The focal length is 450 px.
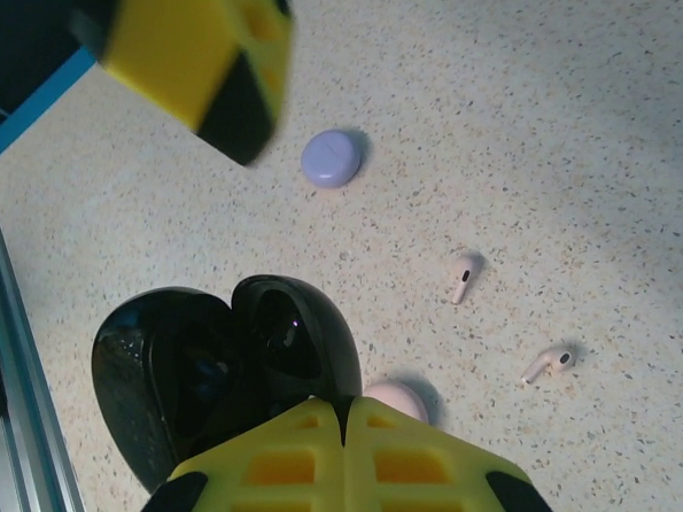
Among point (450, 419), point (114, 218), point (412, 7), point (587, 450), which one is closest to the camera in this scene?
point (587, 450)

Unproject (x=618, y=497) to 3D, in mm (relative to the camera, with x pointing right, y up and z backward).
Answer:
(144, -126, -233)

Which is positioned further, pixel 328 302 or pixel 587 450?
pixel 587 450

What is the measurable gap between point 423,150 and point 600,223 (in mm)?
135

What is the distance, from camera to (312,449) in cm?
7.0

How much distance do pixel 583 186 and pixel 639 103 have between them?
0.070 metres

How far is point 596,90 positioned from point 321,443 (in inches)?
13.28

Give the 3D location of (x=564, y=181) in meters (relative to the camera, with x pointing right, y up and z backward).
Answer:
(0.149, 0.050, -0.301)

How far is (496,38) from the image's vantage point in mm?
360

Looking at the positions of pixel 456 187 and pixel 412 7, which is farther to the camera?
pixel 412 7

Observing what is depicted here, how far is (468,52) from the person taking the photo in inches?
14.37

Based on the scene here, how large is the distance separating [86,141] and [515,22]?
0.466 m

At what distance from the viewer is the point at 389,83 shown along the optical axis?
1.259ft

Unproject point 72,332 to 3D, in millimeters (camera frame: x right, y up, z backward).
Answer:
(-252, -72, -415)

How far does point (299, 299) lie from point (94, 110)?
56.2cm

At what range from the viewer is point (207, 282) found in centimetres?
37.9

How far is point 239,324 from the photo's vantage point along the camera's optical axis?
8.9 centimetres

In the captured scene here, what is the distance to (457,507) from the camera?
5.8cm

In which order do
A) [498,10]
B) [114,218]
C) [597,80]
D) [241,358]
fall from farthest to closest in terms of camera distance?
1. [114,218]
2. [498,10]
3. [597,80]
4. [241,358]

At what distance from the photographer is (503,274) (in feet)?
0.963

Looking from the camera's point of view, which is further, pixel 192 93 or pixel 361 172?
pixel 361 172

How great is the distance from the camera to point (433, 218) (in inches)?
12.82

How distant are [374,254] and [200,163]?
20.9cm
